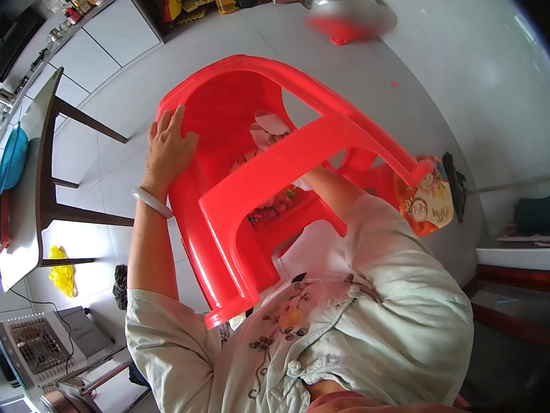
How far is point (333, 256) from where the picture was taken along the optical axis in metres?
0.559

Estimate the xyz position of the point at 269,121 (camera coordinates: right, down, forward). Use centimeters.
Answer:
(-1.3, -23.4, 55.4)

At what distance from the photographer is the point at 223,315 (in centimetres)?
19.7

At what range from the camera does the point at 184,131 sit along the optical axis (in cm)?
54.5

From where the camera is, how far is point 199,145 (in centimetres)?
57.8

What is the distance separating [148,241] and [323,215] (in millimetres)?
447

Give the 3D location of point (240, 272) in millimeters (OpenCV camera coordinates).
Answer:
(-35, 67, 207)

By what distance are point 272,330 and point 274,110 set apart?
51.4 cm

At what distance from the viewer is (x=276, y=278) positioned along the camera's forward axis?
54.6cm

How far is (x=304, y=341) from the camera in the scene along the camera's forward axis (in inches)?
8.49

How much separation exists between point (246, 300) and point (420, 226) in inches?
25.81

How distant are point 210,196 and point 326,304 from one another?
0.199 meters

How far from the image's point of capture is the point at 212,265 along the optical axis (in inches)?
9.33

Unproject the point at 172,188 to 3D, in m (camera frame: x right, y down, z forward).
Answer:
(-0.151, -0.027, 0.289)

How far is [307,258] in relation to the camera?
579 millimetres

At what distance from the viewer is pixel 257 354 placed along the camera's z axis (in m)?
0.233

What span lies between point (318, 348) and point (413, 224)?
582 mm
